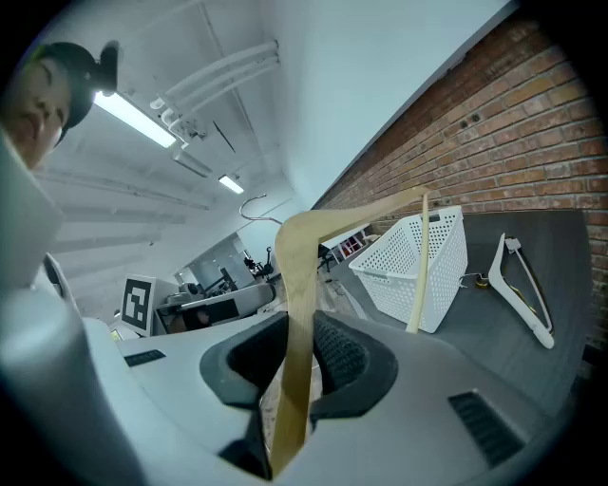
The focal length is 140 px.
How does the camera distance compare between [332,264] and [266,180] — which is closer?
[332,264]

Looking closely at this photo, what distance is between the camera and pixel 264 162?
3535 mm

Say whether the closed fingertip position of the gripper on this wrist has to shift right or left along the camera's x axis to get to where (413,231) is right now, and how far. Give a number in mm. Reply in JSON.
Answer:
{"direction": "right", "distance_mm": 472}

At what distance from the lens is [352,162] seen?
4.026ft

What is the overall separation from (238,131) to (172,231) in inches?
171.16

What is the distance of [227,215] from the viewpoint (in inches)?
173.65

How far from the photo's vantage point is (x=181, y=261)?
4.291m

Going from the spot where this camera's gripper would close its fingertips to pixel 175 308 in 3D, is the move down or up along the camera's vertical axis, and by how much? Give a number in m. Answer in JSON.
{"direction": "down", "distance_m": 0.020}

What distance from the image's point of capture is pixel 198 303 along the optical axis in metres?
0.121

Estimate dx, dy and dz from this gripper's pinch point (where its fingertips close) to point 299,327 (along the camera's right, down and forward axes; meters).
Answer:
(0.005, 0.013, -0.007)

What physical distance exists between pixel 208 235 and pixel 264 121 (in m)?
3.918

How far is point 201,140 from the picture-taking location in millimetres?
1415

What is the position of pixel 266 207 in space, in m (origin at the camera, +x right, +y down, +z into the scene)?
(-1.156, -1.089, 4.546)

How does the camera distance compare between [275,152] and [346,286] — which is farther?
[275,152]

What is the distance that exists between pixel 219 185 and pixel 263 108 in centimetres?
243.0

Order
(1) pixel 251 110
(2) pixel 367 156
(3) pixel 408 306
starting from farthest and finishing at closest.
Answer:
(1) pixel 251 110, (2) pixel 367 156, (3) pixel 408 306

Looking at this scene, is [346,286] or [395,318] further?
[346,286]

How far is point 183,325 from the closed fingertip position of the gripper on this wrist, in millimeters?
123

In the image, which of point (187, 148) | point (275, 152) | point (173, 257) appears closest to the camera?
point (187, 148)

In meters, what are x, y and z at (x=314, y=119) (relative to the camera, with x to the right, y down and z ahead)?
(0.131, -1.231, 1.195)

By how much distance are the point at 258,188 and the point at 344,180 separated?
3466 millimetres

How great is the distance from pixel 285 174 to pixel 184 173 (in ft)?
9.374

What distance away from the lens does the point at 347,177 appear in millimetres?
1629

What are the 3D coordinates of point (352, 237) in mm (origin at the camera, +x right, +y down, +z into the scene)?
(675, -39, 1840)

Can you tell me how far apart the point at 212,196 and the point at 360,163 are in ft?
13.865

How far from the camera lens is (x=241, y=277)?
187.02 inches

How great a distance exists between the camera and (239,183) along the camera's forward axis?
353.5 cm
